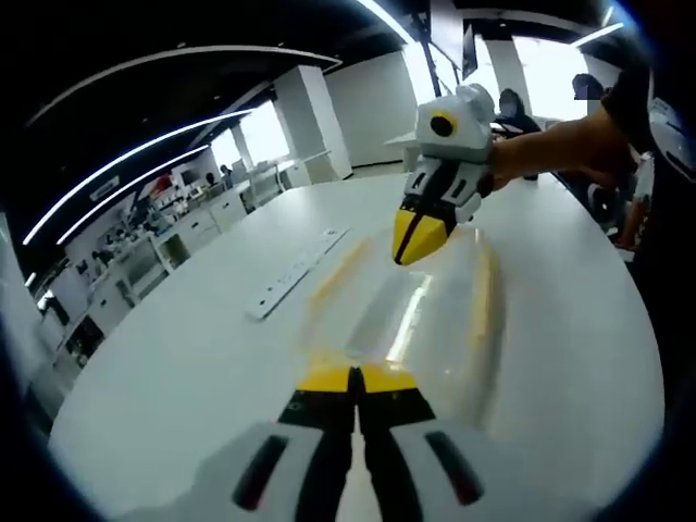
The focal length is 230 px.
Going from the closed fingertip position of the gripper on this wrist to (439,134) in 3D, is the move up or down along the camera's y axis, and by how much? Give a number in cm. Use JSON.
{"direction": "up", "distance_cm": 17.2}

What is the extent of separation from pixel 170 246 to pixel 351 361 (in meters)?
2.485

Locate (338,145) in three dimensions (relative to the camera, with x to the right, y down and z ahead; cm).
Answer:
(-27.4, -238.3, 434.4)

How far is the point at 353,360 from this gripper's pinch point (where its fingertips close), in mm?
114

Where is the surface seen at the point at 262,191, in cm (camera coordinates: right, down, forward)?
(-103.5, -78.6, 243.5)

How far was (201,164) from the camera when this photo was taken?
18.347ft

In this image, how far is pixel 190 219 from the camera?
1935 millimetres

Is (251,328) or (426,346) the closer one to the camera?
(426,346)

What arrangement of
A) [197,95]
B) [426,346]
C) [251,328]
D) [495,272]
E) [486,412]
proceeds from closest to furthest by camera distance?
[486,412]
[426,346]
[495,272]
[251,328]
[197,95]

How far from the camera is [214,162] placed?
5.654 meters

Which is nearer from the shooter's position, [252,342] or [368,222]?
[252,342]

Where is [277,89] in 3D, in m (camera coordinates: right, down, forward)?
(-1.534, -3.521, 3.594)

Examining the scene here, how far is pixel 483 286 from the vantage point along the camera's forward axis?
10.13 inches

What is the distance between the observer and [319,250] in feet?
1.493

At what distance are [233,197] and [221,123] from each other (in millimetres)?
4711

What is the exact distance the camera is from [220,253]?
625 millimetres

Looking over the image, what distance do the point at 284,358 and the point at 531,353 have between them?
0.899 ft

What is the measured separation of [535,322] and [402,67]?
5.278 meters

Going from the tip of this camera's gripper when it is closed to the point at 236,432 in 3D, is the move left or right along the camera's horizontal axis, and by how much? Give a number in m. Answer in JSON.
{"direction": "left", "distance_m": 0.119}

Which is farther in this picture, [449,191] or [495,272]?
[495,272]

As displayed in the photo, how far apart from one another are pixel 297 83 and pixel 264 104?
158.6 cm

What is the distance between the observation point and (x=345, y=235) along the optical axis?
486 mm

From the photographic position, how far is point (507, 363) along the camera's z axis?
0.540 ft

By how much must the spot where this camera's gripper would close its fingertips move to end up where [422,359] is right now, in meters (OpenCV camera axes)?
(0.072, 0.048, 0.080)

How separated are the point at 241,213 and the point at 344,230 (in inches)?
84.83

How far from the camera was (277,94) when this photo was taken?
3653mm

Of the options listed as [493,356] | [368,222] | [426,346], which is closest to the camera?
[493,356]
